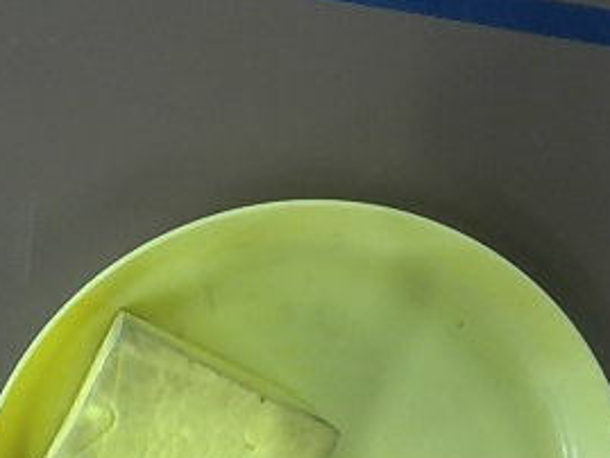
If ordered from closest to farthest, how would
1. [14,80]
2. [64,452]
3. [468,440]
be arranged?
1. [64,452]
2. [14,80]
3. [468,440]

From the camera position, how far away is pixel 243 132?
0.966ft

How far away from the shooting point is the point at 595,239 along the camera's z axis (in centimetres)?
31.3

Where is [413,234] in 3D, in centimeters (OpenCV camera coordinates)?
(2.9, 0.2, 29.0)

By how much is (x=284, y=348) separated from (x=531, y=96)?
0.10 m

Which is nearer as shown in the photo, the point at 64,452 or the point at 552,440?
the point at 64,452

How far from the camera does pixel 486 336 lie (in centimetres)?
30.1

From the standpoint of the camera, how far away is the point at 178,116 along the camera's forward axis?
29.1 cm

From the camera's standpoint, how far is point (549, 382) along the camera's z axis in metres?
0.30

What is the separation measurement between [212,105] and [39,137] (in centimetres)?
4.8

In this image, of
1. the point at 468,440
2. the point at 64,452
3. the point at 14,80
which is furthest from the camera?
the point at 468,440

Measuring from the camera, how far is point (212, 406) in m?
0.25

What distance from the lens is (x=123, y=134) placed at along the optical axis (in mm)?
289

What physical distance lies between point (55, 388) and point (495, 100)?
0.482ft

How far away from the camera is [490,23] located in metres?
0.30

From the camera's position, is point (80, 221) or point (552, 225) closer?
point (80, 221)

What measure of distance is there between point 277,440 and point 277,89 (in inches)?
3.91

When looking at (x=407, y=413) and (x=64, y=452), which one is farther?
(x=407, y=413)

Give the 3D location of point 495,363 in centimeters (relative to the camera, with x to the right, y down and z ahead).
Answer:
(5.4, 3.9, 30.3)

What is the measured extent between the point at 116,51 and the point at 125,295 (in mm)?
66

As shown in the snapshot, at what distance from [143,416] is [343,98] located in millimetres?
107

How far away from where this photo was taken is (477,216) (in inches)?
12.08

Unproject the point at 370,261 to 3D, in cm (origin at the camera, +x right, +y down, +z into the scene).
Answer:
(1.8, 0.9, 29.3)
